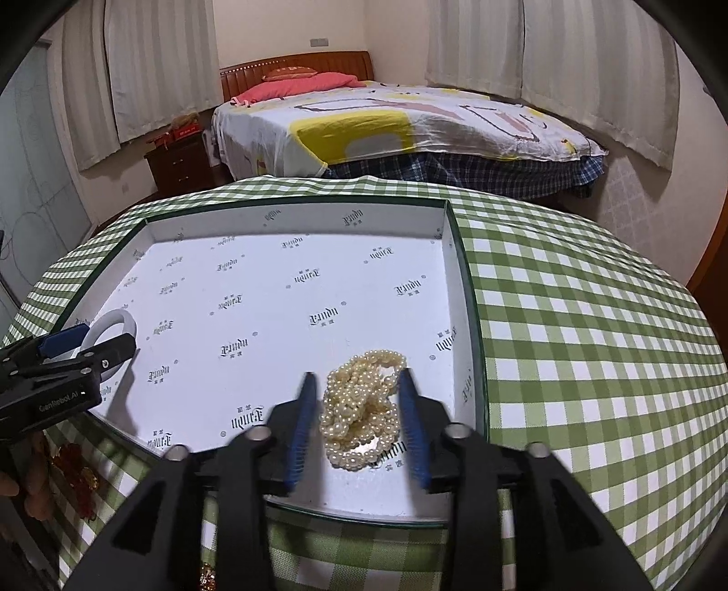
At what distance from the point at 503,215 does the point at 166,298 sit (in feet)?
1.19

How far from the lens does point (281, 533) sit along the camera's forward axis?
0.09 m

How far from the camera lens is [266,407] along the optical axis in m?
0.13

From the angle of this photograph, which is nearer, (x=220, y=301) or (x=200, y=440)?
(x=200, y=440)

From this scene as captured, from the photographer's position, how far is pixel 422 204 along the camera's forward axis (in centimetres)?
20.0

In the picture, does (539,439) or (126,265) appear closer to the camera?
(539,439)

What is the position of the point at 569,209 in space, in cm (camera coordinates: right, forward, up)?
(114.8, 109.0, 54.5)

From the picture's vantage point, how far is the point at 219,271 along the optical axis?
0.21 m

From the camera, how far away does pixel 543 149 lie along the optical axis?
593mm

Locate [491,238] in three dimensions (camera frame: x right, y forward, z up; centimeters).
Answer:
(11.5, 21.1, 6.2)

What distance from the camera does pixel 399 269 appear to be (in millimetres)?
192

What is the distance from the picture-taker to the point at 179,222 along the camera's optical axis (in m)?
0.24

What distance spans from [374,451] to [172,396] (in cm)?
11.9

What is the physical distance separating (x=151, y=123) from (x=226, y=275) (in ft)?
7.51

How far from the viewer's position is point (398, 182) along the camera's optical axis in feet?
1.17

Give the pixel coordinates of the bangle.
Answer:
(121, 318)

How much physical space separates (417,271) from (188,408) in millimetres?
171

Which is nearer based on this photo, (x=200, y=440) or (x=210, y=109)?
(x=200, y=440)
